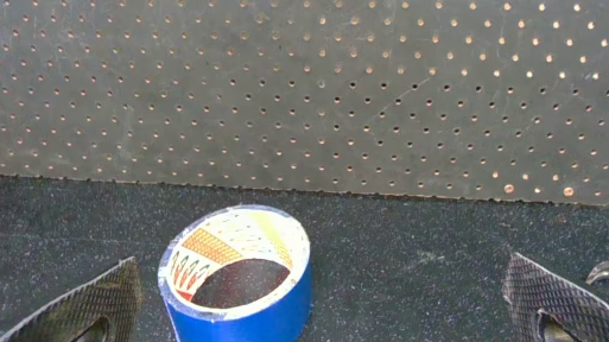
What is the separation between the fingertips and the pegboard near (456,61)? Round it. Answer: ~25 cm
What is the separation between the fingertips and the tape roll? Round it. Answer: ~21 cm
